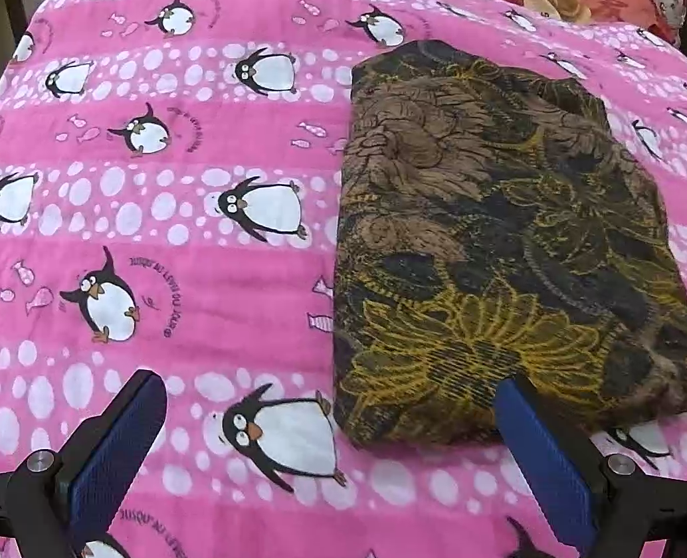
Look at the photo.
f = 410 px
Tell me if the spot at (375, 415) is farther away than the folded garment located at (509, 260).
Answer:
No
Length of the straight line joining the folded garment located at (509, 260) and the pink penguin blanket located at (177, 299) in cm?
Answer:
Best guess: 16.7 centimetres.
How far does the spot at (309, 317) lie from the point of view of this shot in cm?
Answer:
It's roughly 20.2 centimetres from the lens.
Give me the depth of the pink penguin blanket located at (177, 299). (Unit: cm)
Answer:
I'd estimate 19.9 centimetres.
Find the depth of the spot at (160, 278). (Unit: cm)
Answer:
20.5 centimetres from the camera.
